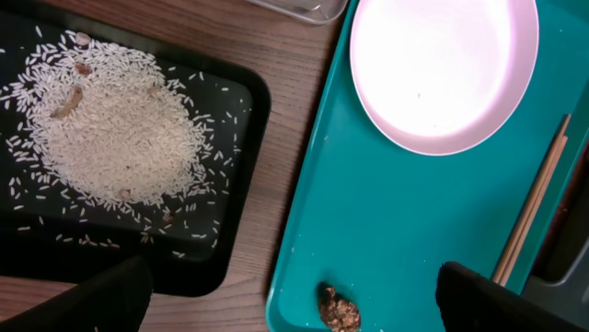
Looking at the wrist feed, should the fingers be moved up or down to point at the brown scrap near column 338, row 310?
Options: up | down
Answer: down
Is the brown scrap near column 338, row 310 sitting left or right of the fingertips?
Options: left | right
Answer: right
Along the gripper's pointing direction, how far is the fingertip plane from the brown scrap near column 338, row 310?
Options: 5 in | 2 in | 3 in
Answer: 5 in
